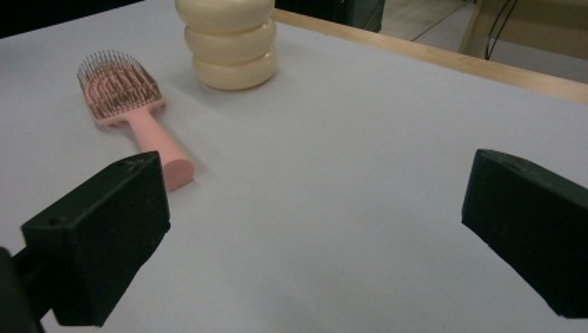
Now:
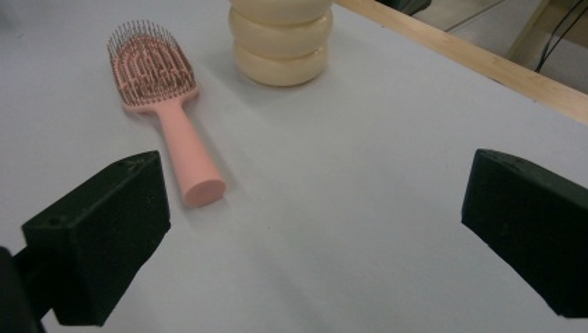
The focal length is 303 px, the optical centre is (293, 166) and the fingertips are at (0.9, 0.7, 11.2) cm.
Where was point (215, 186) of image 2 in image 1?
[184, 169]
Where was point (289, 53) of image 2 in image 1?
[241, 57]
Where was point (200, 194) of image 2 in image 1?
[171, 176]
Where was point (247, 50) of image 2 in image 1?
[204, 61]
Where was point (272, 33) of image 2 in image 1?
[223, 42]
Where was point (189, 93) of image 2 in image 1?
[156, 102]
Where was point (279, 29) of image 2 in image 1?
[229, 37]
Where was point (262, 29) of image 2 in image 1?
[214, 39]
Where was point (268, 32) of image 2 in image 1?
[220, 41]
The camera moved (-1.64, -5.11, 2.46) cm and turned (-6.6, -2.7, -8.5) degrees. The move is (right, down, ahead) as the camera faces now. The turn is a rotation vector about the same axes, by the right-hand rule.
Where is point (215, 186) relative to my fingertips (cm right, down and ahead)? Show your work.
In image 1: (184, 169)
Lens distortion: small
Without the rotation = (184, 169) rotated by (6.6, 2.7, 8.5) degrees = (202, 119)
Parallax in y = 119 − 186 = -67 px
Pixels from centre = 119 − 166 = -47 px
Depth = (focal length × move down − pixels from centre × move ahead) / parallax = (303 × (-5.11) − (-47) × 2.46) / (-67) = (-1548.33 − (-115.62)) / (-67) = -1432.71 / (-67) = 21.4 cm
Right of the camera = (x − centre x) × depth / focal length = (215 − 293) × 21.4 / 303 = -5.5 cm
Down from the camera = (y − centre y) × depth / focal length = (186 − 166) × 21.4 / 303 = 1.4 cm
From the fingertips = (right, down, depth) − fingertips = (-5.5, 1.4, 21.4) − (0.9, 0.7, 11.2) = (-6.4, 0.7, 10.2) cm
Is that point where the fingertips would close? no
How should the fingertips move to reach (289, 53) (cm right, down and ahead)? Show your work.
In image 1: (241, 57)
Lens distortion: small
Without the rotation = (241, 57) rotated by (6.6, 2.7, 8.5) degrees = (273, 11)
Parallax in y = 11 − 53 = -42 px
Pixels from centre = 11 − 166 = -155 px
Depth = (focal length × move down − pixels from centre × move ahead) / parallax = (303 × (-5.11) − (-155) × 2.46) / (-42) = (-1548.33 − (-381.3)) / (-42) = -1167.03 / (-42) = 27.8 cm
Right of the camera = (x − centre x) × depth / focal length = (289 − 293) × 27.8 / 303 = -0.4 cm
Down from the camera = (y − centre y) × depth / focal length = (53 − 166) × 27.8 / 303 = -10.4 cm
From the fingertips = (right, down, depth) − fingertips = (-0.4, -10.4, 27.8) − (0.9, 0.7, 11.2) = (-1.3, -11.1, 16.6) cm
Is that point where the fingertips would close? no
